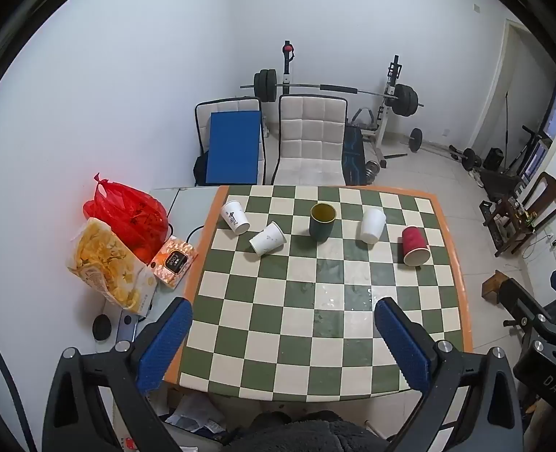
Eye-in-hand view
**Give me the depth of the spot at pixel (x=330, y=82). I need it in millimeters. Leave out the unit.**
1890

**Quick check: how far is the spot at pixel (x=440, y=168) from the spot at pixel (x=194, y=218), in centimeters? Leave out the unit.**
267.2

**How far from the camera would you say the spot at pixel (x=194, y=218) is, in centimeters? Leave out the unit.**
74.7

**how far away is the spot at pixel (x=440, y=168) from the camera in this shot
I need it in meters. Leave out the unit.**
2.076

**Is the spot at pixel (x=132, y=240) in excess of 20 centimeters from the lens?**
Yep

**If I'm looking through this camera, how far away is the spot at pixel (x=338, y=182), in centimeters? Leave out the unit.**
126.7

